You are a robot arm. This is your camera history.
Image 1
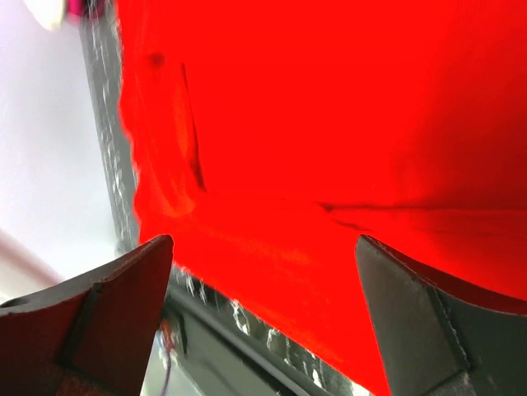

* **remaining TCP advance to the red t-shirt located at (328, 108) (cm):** 8.2
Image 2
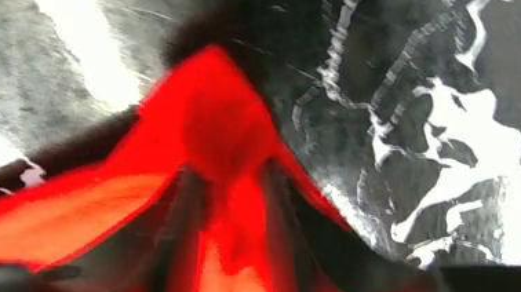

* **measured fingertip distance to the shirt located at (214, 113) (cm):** 2.3
